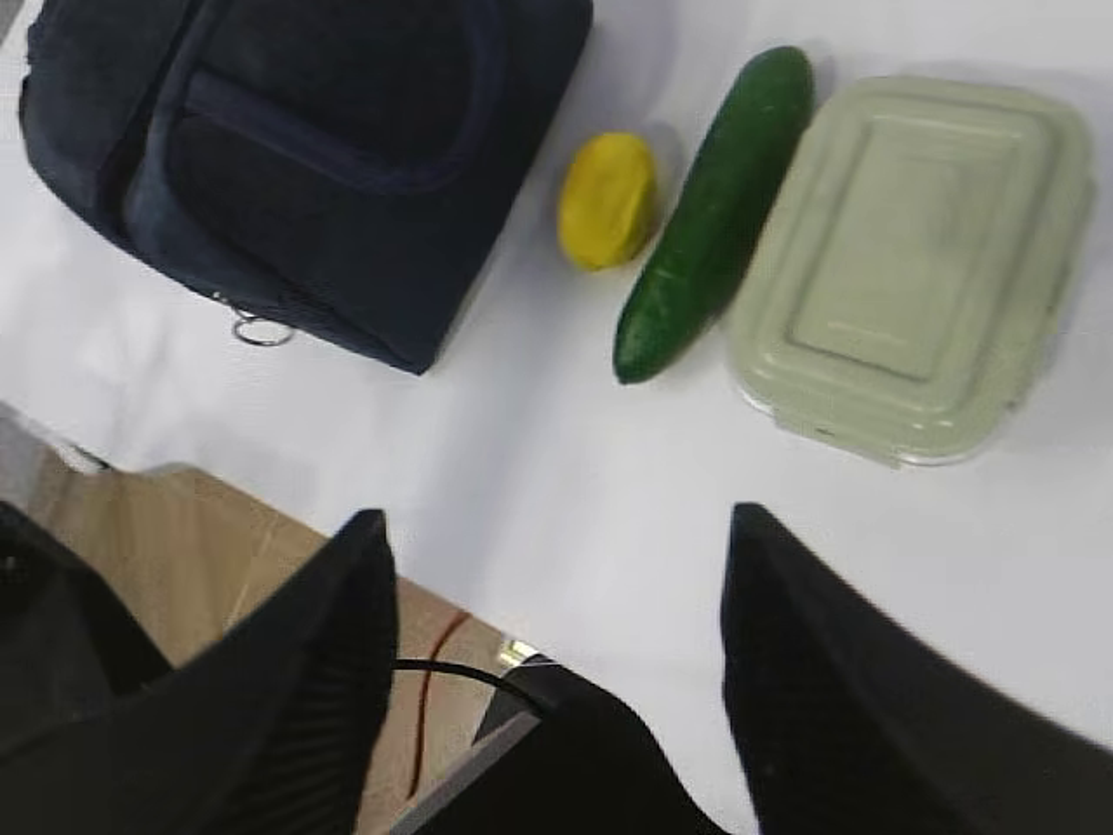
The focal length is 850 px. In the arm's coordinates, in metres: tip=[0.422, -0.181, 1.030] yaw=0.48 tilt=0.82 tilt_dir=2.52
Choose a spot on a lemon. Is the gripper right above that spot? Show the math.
Lemon: pixel (604, 199)
Spot straight below the gripper: (818, 611)
Error right in the image ≈ -0.075 m
Error up in the image ≈ 0.188 m
Image right, in the arm's axes = (cos(yaw), sin(yaw)) = (cos(0.48), sin(0.48)) = (0.887, 0.462)
Image up, in the arm's axes = (-sin(yaw), cos(yaw)) = (-0.462, 0.887)
Move = error right × image right + error up × image up = -0.075 × (0.887, 0.462) + 0.188 × (-0.462, 0.887) = (-0.153, 0.132) m
Goal = tip + move = (0.422, -0.181) + (-0.153, 0.132) = (0.269, -0.049) m
Length of the move = √((-0.153)² + 0.132²) = 0.202 m
Lined up (within 0.02 m)? 0.202 ≥ 0.02, so no
